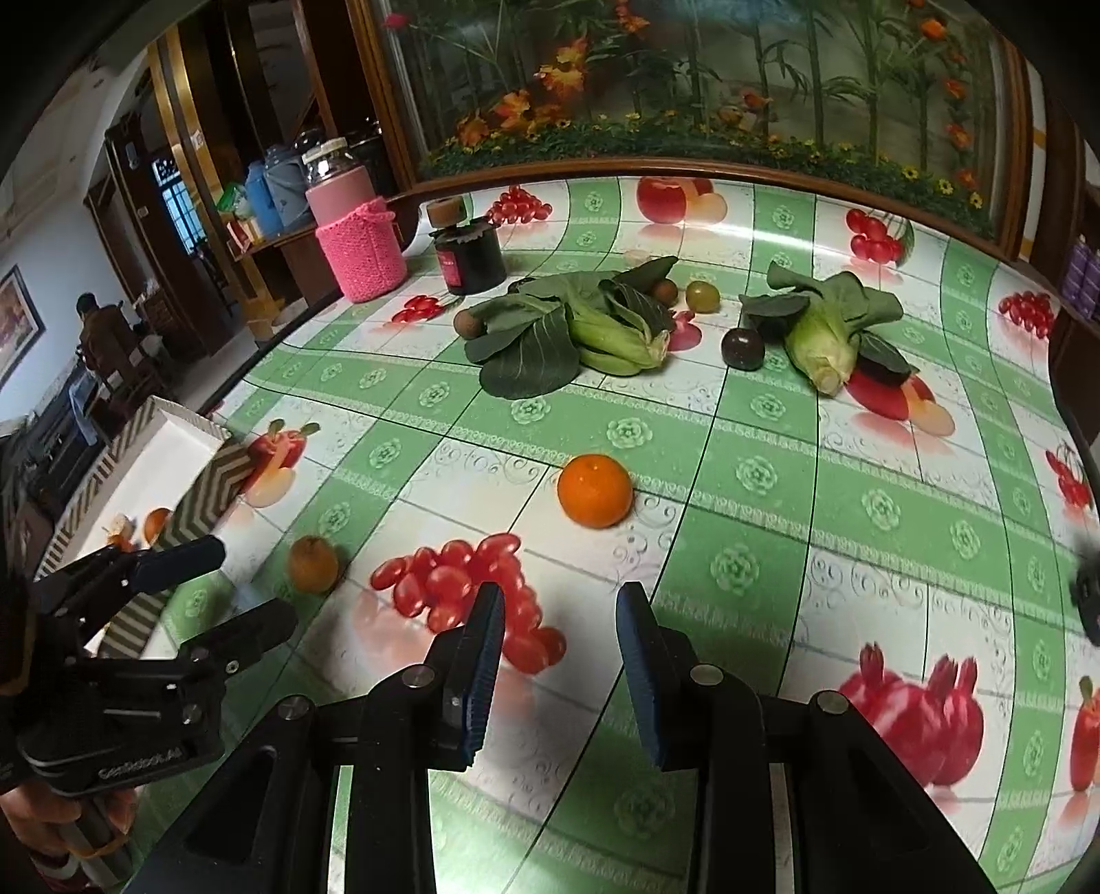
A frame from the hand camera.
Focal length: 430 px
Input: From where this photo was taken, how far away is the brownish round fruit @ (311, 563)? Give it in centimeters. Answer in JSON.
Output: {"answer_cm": 16.8}
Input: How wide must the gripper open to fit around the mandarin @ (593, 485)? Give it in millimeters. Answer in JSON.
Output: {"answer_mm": 31}
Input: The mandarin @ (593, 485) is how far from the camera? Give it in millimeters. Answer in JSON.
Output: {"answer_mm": 166}
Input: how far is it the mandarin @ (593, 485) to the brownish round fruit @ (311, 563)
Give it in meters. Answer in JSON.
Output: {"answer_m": 0.130}
